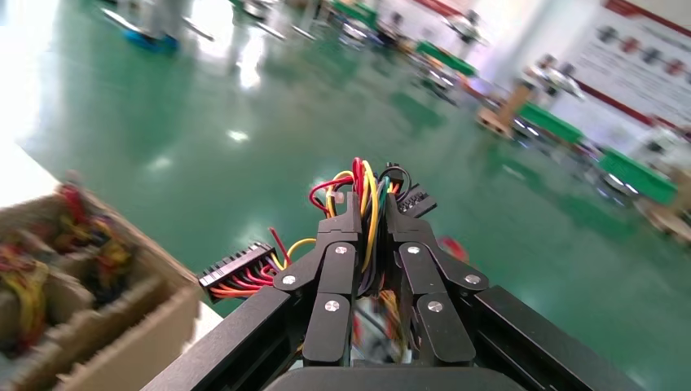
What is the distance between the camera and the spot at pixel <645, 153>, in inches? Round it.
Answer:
About 206 in from the camera.
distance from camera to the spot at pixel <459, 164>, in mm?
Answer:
The spot at pixel <459, 164> sits about 3954 mm away.
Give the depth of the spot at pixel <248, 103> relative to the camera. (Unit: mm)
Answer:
Its depth is about 2997 mm.
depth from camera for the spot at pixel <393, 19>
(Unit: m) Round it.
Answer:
Around 6.90 m.
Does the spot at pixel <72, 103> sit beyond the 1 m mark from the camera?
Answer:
Yes.
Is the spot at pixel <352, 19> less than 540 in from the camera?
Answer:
Yes.
